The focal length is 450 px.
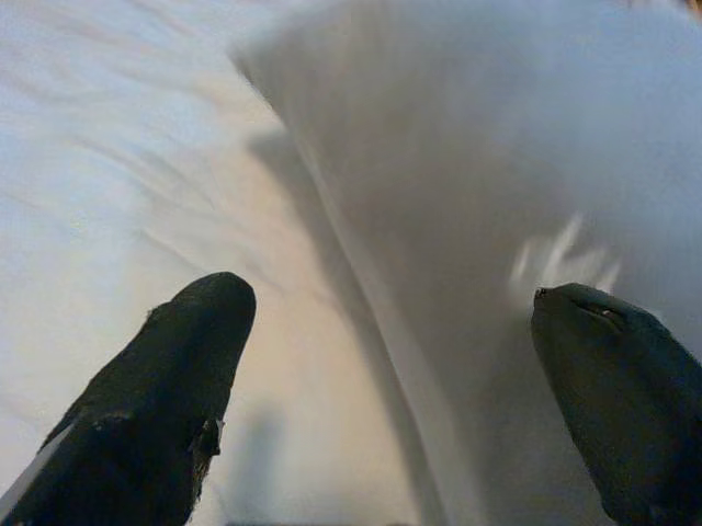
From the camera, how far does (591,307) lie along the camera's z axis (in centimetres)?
8.3

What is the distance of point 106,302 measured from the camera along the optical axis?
24.8 cm

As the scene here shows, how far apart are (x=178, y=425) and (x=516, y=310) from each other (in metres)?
0.079

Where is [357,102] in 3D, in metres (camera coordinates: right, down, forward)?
(0.000, -0.073, 0.203)

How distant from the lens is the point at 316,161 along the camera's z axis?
0.229 meters

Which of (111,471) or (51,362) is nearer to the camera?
(111,471)

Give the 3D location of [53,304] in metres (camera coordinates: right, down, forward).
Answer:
(-0.164, 0.021, 0.243)

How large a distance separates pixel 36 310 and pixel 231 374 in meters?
0.209

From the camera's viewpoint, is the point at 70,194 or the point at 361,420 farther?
the point at 70,194

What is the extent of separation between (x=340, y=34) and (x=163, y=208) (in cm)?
15.9

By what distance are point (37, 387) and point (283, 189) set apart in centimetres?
18.2

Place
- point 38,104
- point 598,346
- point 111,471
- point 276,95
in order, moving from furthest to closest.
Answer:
point 38,104 > point 276,95 > point 598,346 > point 111,471

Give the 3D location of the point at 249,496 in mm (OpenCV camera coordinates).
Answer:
(-47, 101, 197)

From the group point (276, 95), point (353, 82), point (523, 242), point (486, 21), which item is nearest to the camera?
point (523, 242)

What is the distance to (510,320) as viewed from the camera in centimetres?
11.1

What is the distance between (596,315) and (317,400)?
0.554 feet

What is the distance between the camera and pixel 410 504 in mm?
201

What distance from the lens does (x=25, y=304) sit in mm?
241

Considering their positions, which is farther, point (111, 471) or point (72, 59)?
point (72, 59)

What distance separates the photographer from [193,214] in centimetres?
29.4

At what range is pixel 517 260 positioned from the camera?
11.8 cm

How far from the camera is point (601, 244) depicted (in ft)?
0.355

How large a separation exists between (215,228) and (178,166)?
0.067 meters
